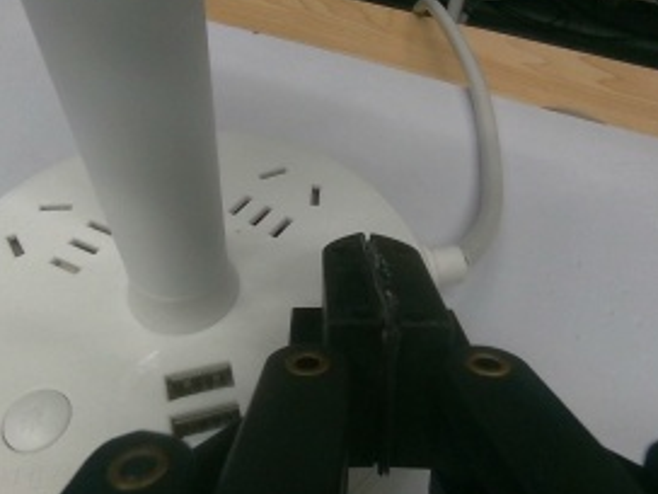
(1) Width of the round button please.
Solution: 12 millimetres
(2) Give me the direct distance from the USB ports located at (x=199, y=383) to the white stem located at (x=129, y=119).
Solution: 54 millimetres
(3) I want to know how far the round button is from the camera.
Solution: 98 millimetres
